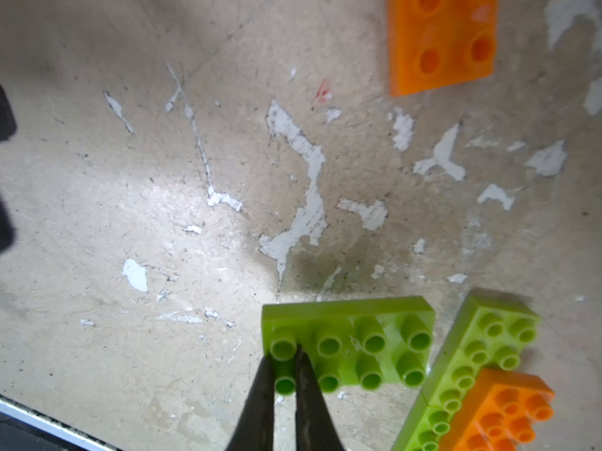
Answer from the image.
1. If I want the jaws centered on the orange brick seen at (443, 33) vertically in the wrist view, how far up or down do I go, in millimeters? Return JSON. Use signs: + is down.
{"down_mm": -103}
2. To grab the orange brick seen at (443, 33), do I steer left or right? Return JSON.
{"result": "right"}
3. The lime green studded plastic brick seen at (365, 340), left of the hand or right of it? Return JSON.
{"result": "right"}
